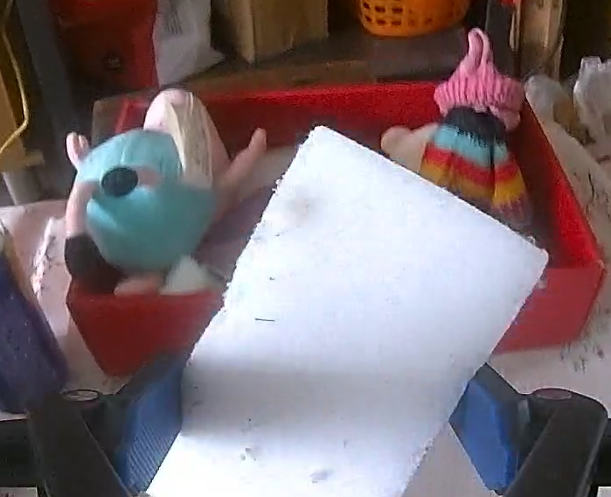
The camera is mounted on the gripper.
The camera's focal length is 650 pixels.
the red tray seen at <571, 227> vs the white foam block seen at <357, 334> nearer camera ... The white foam block.
distance from camera to the surface at <285, 270> ... 5.2 inches.
the teal-headed doll seen at <142, 199> distance from viewpoint ... 12.1 inches.
